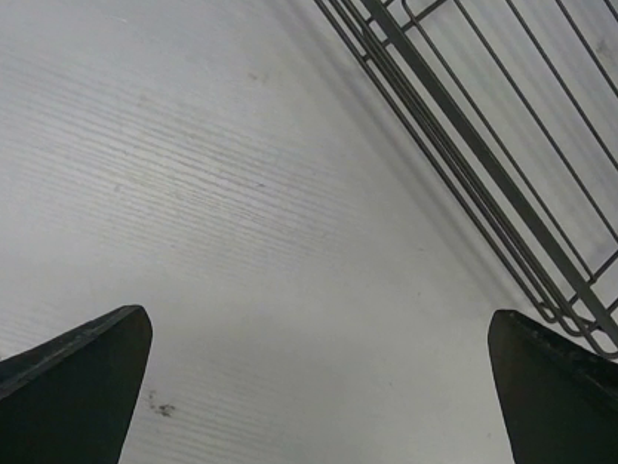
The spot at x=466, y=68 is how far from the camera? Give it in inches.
It's about 13.8in away.
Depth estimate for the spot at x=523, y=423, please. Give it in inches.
It's about 4.8in away.
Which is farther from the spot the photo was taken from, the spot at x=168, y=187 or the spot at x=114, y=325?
The spot at x=168, y=187 is the more distant one.
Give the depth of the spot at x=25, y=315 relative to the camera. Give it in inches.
11.6in, roughly.
